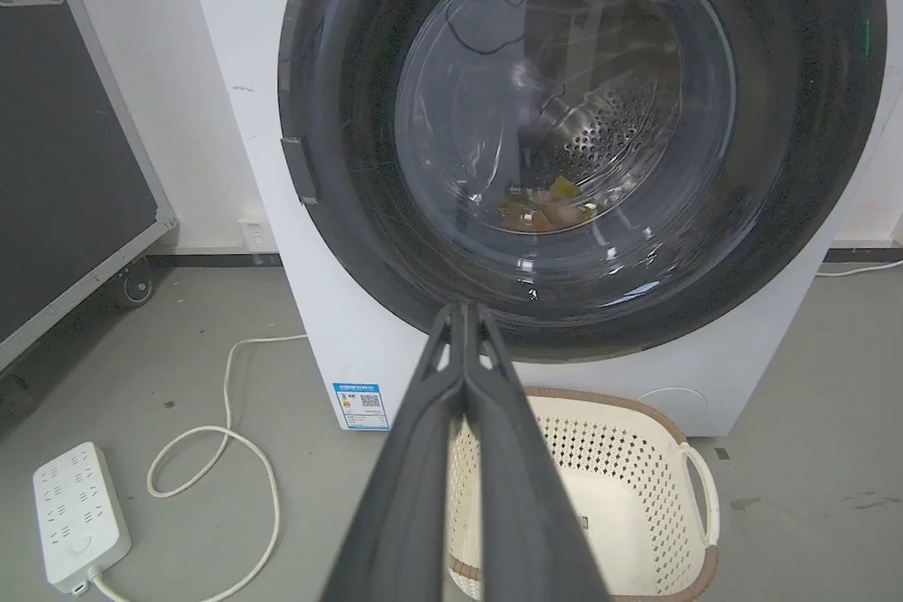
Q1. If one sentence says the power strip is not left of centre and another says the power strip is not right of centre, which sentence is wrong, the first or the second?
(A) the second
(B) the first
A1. (B) the first

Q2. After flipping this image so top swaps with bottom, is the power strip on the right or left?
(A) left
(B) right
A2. (A) left

